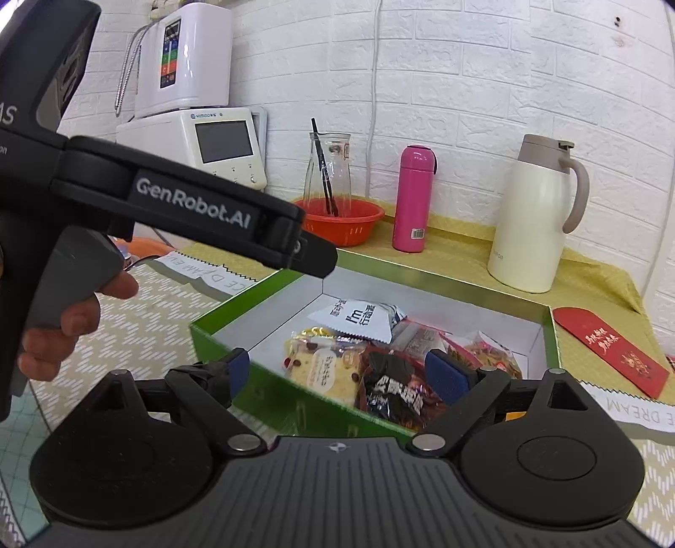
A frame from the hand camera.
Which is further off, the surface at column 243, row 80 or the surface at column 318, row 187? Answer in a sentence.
For the surface at column 243, row 80 versus the surface at column 318, row 187, the deeper object is the surface at column 243, row 80.
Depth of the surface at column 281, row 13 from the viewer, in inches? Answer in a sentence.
The surface at column 281, row 13 lies at roughly 23.3 inches from the camera.
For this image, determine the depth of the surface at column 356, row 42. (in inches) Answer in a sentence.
The distance from the camera to the surface at column 356, row 42 is 21.8 inches.
